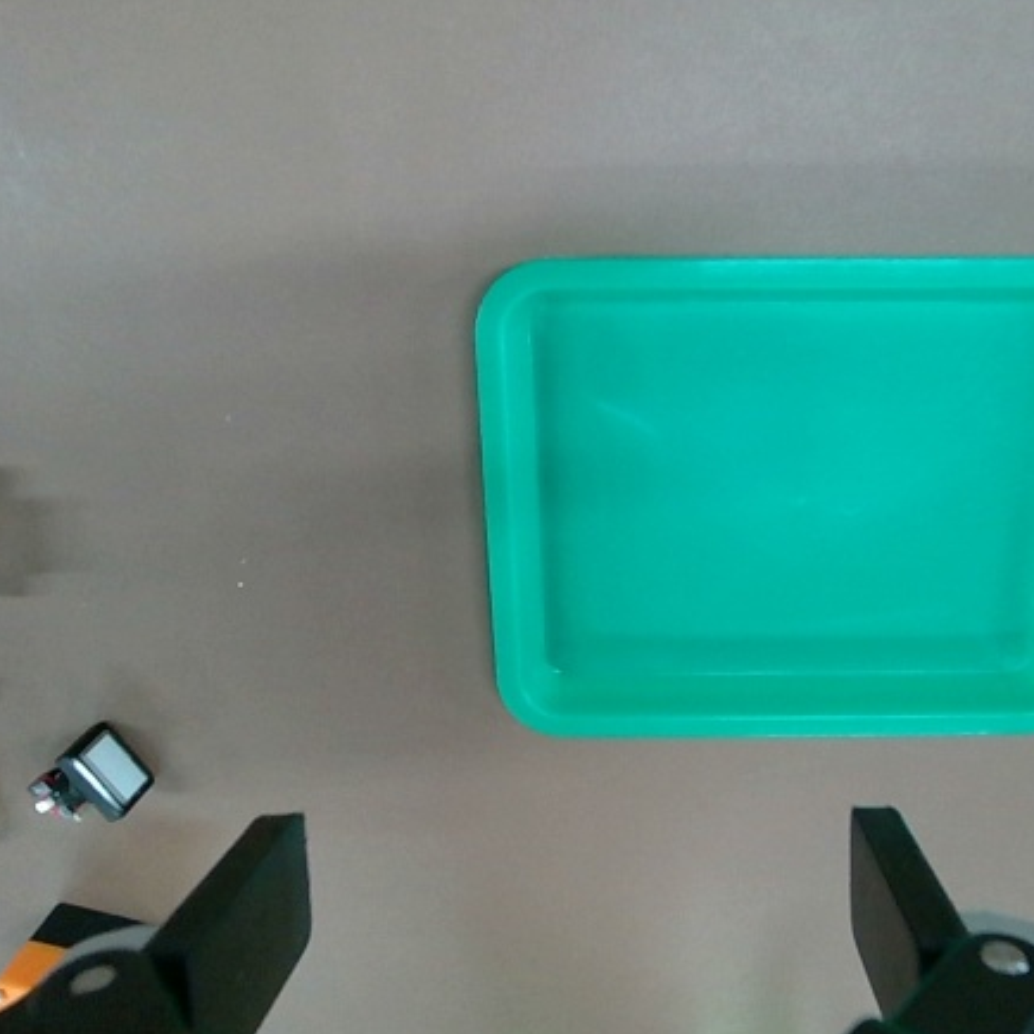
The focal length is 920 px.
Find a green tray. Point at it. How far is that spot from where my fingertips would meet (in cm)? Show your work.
Where the fingertips would meet: pixel (580, 826), depth: about 16.4 cm
Green tray: pixel (806, 497), depth: about 49.8 cm
Forward = object depth - fingertip depth = 49.8 - 16.4 = 33.4 cm
Right of the fingertips: about 10.1 cm
Down from the fingertips: about -5.6 cm
Distance = sqrt(forward^2 + right^2 + down^2) = sqrt(33.4^2 + 10.1^2 + (-5.6)^2) = 35.3 cm
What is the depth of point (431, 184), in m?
0.447
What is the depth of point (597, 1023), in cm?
62.2
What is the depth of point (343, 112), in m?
0.437
